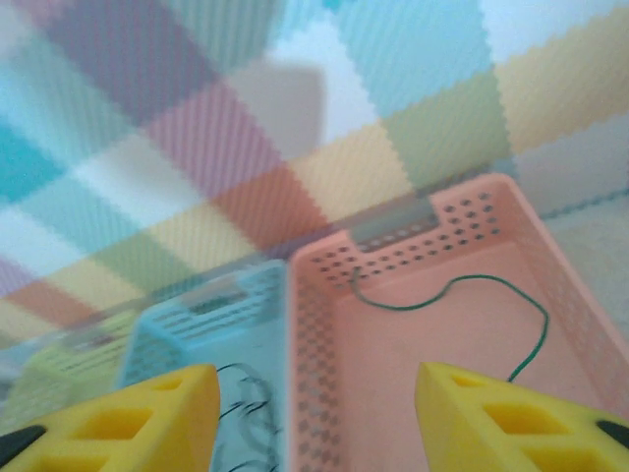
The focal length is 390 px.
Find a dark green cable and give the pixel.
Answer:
[451,284]

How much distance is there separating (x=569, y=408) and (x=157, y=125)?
0.321 metres

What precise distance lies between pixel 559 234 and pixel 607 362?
0.155 m

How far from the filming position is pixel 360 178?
35.0 centimetres

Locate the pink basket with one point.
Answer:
[413,363]

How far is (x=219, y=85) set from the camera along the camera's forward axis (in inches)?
11.26

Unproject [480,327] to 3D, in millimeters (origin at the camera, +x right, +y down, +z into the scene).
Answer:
(146, 78, 329)

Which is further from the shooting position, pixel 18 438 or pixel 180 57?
pixel 180 57

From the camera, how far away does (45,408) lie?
20.47 inches

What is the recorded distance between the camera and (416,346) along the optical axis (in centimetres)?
34.8

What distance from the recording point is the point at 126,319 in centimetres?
47.4

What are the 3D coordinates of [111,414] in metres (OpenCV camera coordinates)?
(-0.037, 0.033, 0.072)

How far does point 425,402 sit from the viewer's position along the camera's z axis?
0.280ft

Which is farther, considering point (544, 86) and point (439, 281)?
point (439, 281)

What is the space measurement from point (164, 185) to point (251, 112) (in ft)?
0.378

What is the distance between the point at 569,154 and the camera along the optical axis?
12.98 inches

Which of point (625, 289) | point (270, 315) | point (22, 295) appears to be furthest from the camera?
point (22, 295)

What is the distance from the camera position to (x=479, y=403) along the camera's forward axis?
7.0 centimetres

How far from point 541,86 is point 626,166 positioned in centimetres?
12.9
